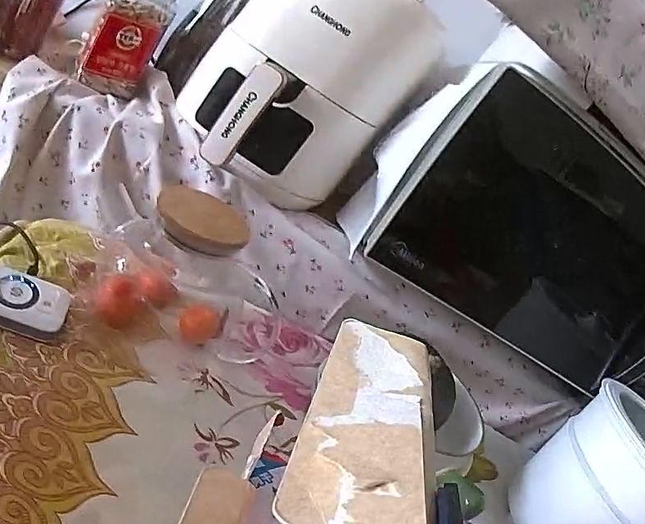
I need the actual distance from the white cooker @ (628, 491) to pixel (544, 120), not the on-screen one.

36.0cm

Please compute the straight-line distance between pixel (490, 472) and pixel (34, 166).

64.6cm

Compare the depth of the white cooker @ (628, 491) and pixel (553, 133). Which is farther?

Pixel (553, 133)

Depth of pixel (34, 166) from the viewer?

51.5cm

Hey, which is nearer the camera, pixel (544, 120) or pixel (340, 29)?

Pixel (544, 120)

What's the distance from my viewpoint to pixel (490, 472)?

52.6cm

Estimate how far from the lens pixel (566, 483) is.

41.4cm

Tell me the distance between pixel (553, 133) and pixel (340, 29).

24.5cm

